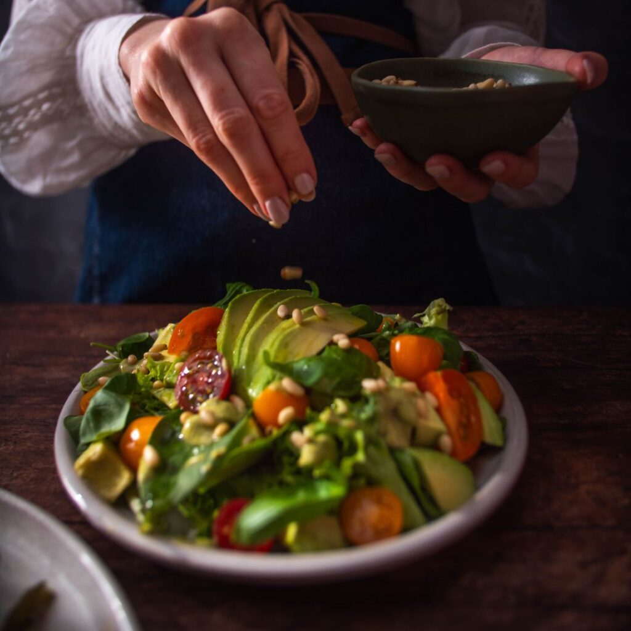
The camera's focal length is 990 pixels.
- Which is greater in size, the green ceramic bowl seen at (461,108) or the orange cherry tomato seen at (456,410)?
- the green ceramic bowl
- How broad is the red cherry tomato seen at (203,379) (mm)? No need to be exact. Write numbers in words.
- thirty-three millimetres
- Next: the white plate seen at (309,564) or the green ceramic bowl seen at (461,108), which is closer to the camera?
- the white plate
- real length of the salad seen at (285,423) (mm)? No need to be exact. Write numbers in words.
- two hundred fifty-one millimetres
